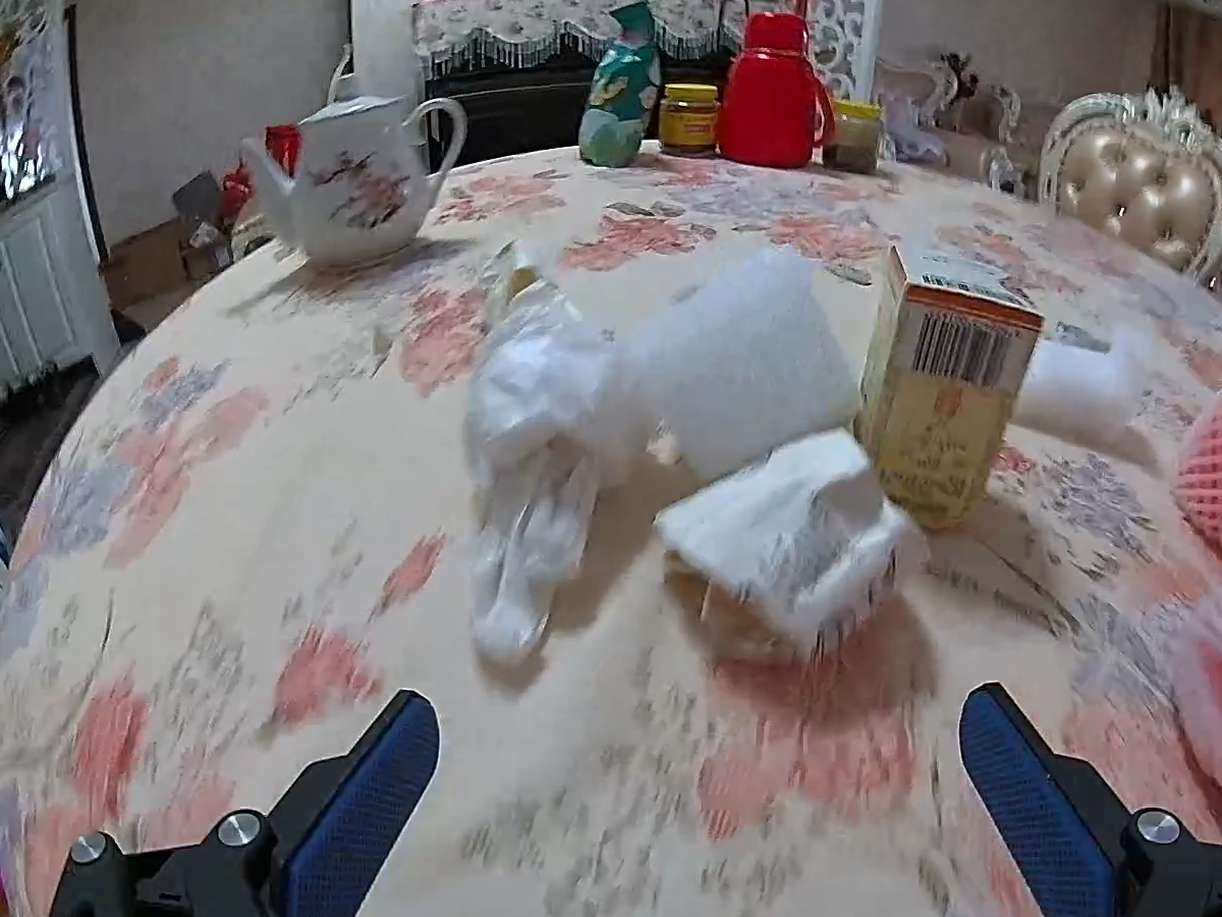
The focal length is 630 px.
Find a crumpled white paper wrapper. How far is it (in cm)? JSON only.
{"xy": [789, 542], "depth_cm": 17.4}
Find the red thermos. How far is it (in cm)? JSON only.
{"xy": [769, 94], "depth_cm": 71.9}
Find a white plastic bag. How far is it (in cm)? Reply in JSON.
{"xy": [533, 461], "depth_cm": 20.0}
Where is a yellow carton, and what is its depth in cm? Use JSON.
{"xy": [952, 389], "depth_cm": 20.4}
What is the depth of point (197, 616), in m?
0.18
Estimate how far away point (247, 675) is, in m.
0.17
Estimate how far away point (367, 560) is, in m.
0.21
